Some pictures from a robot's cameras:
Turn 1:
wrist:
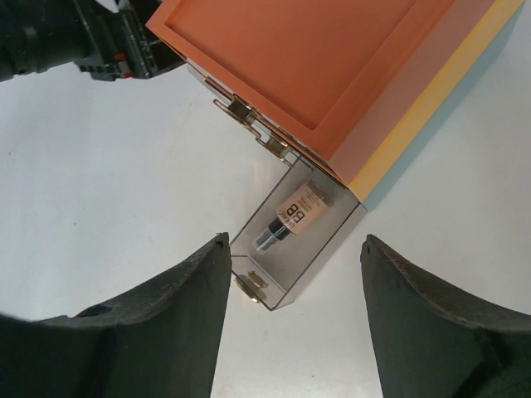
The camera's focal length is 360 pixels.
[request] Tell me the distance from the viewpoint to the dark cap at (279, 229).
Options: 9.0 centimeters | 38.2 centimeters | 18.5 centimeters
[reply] 38.2 centimeters
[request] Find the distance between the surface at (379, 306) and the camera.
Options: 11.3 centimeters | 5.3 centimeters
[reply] 11.3 centimeters
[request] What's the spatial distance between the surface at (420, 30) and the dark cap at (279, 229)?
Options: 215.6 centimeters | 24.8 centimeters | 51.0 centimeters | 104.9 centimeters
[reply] 24.8 centimeters
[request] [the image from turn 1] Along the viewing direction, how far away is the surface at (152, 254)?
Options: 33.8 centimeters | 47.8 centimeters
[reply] 47.8 centimeters
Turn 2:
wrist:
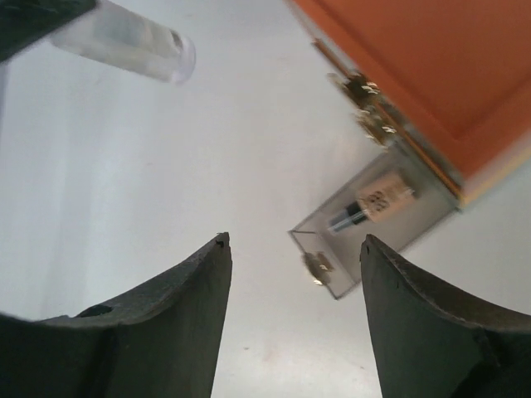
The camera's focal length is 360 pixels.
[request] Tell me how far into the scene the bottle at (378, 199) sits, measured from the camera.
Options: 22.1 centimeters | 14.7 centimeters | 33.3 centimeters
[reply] 33.3 centimeters
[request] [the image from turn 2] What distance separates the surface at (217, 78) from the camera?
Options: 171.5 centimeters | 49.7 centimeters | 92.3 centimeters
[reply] 49.7 centimeters
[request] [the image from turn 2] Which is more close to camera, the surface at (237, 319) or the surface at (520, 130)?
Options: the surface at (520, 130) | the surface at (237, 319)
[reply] the surface at (520, 130)
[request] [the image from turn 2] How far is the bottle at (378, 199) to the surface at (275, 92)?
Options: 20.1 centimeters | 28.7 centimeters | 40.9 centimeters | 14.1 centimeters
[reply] 20.1 centimeters
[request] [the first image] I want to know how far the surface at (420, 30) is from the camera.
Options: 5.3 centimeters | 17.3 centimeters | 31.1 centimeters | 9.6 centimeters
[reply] 17.3 centimeters
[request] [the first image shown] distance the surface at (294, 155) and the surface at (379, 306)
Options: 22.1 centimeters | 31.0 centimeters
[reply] 31.0 centimeters
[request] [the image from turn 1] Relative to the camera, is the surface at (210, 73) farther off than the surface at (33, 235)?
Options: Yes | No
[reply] No
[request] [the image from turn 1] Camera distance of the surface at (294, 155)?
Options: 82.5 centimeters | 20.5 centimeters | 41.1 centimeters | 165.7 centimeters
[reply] 41.1 centimeters
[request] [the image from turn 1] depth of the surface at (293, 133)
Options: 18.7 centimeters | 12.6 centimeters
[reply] 18.7 centimeters
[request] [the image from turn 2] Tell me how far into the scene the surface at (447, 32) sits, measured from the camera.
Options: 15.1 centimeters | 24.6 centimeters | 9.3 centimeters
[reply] 15.1 centimeters
